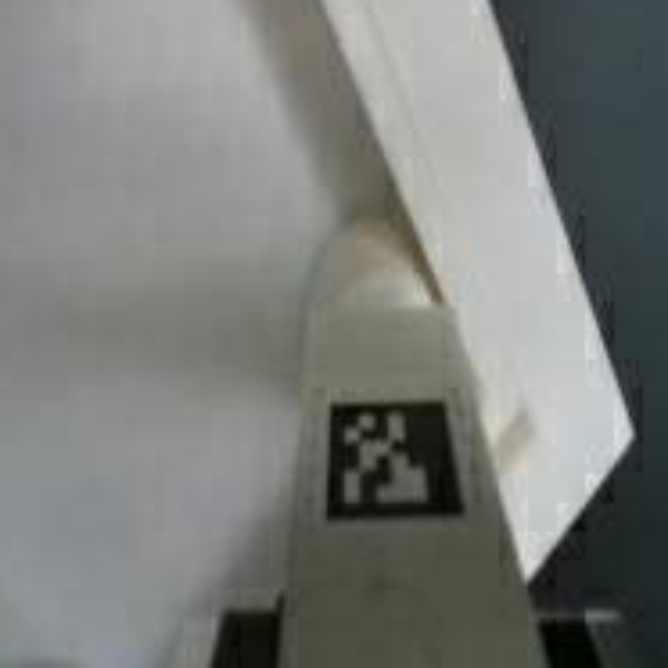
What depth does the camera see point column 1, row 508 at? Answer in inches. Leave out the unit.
6.2

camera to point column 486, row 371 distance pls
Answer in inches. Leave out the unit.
5.3

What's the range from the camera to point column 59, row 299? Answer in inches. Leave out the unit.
5.8

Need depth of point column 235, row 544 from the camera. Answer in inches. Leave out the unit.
6.6

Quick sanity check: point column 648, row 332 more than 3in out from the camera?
Yep

